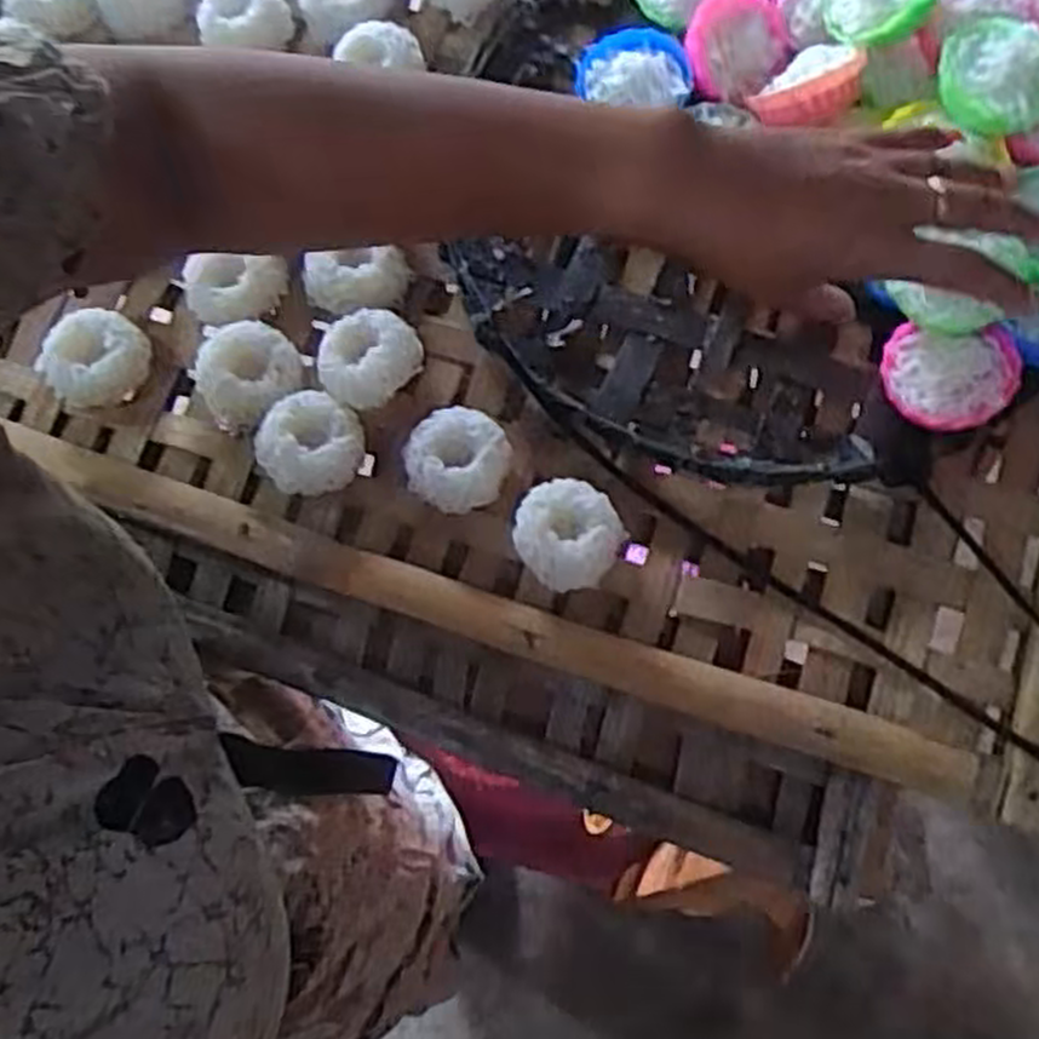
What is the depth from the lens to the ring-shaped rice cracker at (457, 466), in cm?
49.3
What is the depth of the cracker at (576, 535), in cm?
47.8
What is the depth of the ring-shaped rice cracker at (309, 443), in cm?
49.2
